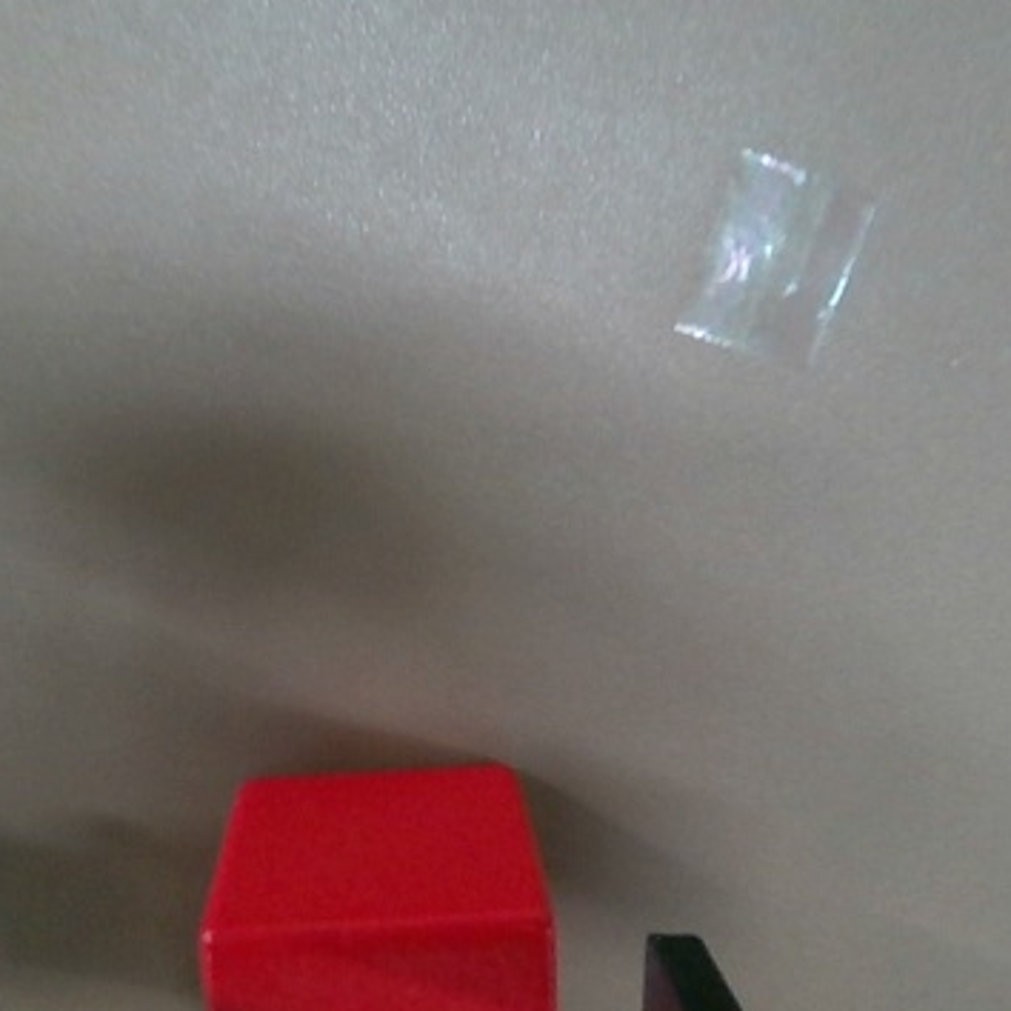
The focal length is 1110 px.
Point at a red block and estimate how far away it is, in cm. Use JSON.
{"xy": [378, 921], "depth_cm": 13.6}
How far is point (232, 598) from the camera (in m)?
0.174
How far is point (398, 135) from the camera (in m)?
0.156
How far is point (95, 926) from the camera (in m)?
0.188
